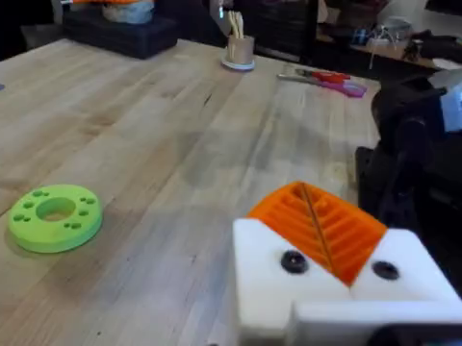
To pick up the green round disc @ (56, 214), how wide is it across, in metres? The green round disc @ (56, 214): about 0.087 metres.
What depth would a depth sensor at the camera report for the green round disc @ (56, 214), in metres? The green round disc @ (56, 214) sits about 0.376 metres away.
